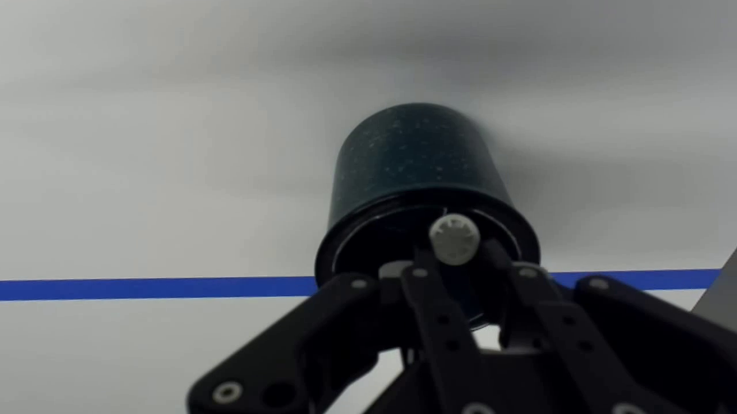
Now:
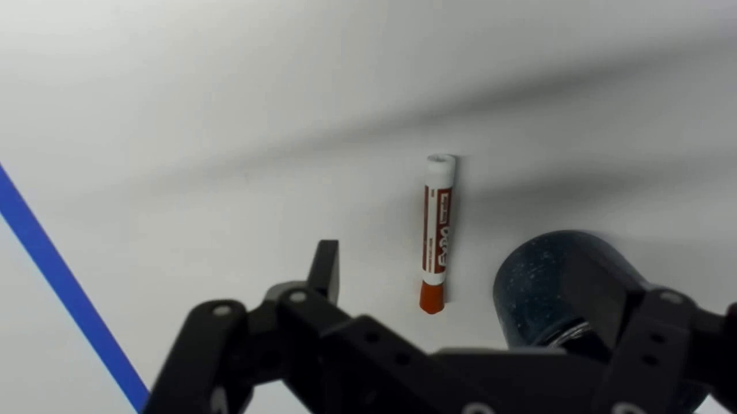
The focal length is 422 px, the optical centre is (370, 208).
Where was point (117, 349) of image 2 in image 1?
out of view
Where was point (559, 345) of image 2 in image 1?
[368, 223]
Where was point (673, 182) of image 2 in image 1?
[563, 69]
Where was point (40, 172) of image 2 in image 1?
out of view
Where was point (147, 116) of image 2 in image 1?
out of view
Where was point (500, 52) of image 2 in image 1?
out of view
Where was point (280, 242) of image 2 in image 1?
[51, 37]
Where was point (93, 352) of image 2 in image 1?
out of view
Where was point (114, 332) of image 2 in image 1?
out of view
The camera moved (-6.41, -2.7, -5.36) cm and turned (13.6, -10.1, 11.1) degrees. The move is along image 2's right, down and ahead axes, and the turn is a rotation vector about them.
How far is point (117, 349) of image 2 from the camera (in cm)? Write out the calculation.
Same point in image 1: out of view, so can't triangulate
Estimated depth ≈ 36.1 cm
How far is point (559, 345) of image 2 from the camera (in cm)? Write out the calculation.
Same point in image 1: (368, 223)
Lens distortion: small
Corrected for the turn = (368, 223) rotated by (-13.6, 10.1, -11.1) degrees = (458, 319)
Disparity in x = 458 - 559 = -101 px
Pixels from centre = 458 - 370 = 88 px
Depth = (focal length × move right - pixels from centre × move ahead) / disparity = (422 × (-6.41) - 88 × (-5.36)) / (-101) = (-2705.02 - (-471.68)) / (-101) = -2233.34 / (-101) = 22.1 cm
